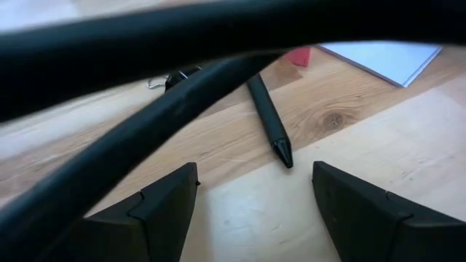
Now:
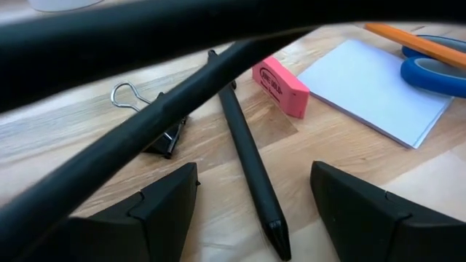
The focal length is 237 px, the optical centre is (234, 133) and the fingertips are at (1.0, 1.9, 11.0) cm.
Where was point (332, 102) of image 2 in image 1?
[334, 52]
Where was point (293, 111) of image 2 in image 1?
[298, 61]
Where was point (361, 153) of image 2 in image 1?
[357, 92]
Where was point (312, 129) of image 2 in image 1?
[314, 74]
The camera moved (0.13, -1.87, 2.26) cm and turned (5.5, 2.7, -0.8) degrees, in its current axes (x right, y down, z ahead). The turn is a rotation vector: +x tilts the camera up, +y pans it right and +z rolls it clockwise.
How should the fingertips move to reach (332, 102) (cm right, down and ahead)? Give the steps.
In image 1: (334, 52)
Lens distortion: small
With the camera's turn undone = (334, 52) rotated by (-5.5, -2.7, 0.8) degrees = (320, 79)
Parallax in y = 79 - 102 = -23 px
Pixels from centre = 79 - 133 = -54 px
Depth = (focal length * move down - pixels from centre * move ahead) / parallax = (237 * (-1.87) - (-54) * 2.26) / (-23) = (-443.19 - (-122.04)) / (-23) = -321.15 / (-23) = 14.0 cm
Right of the camera = (x - centre x) * depth / focal length = (332 - 234) * 14.0 / 237 = 5.8 cm
Down from the camera = (y - centre y) * depth / focal length = (102 - 133) * 14.0 / 237 = -1.8 cm
Offset = (right, down, depth) - fingertips = (5.8, -1.8, 14.0) - (1.0, 1.9, 11.0) = (4.8, -3.7, 3.0) cm
Between the fingers? no
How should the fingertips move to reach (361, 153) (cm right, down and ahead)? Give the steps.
In image 1: (357, 92)
Lens distortion: small
With the camera's turn undone = (357, 92) rotated by (-5.5, -2.7, 0.8) degrees = (342, 117)
Parallax in y = 117 - 153 = -36 px
Pixels from centre = 117 - 133 = -16 px
Depth = (focal length * move down - pixels from centre * move ahead) / parallax = (237 * (-1.87) - (-16) * 2.26) / (-36) = (-443.19 - (-36.16)) / (-36) = -407.03 / (-36) = 11.3 cm
Right of the camera = (x - centre x) * depth / focal length = (361 - 234) * 11.3 / 237 = 6.1 cm
Down from the camera = (y - centre y) * depth / focal length = (153 - 133) * 11.3 / 237 = 1.0 cm
Offset = (right, down, depth) - fingertips = (6.1, 1.0, 11.3) - (1.0, 1.9, 11.0) = (5.1, -0.9, 0.3) cm
Between the fingers? no
